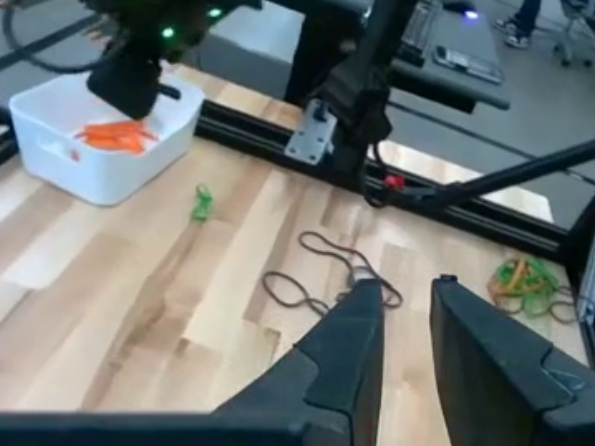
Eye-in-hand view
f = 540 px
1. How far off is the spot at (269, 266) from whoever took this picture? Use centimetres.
61.8 cm
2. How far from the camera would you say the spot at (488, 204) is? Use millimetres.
791 mm
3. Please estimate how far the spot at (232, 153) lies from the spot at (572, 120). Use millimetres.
3553 mm
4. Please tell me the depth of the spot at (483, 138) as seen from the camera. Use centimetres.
302.7 cm
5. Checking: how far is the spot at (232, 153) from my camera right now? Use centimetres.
76.9 cm
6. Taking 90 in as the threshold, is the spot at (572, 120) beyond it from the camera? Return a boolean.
True
